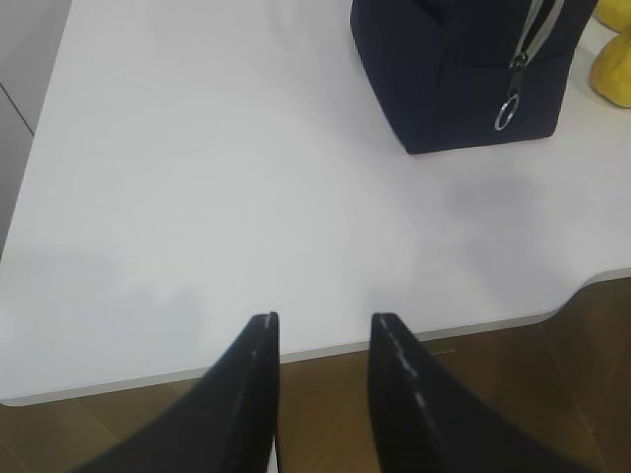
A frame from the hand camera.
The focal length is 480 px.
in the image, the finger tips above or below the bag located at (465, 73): below
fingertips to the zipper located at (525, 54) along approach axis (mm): 290
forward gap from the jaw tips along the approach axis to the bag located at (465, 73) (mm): 290
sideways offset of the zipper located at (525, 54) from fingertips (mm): right by 154
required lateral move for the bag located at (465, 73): right
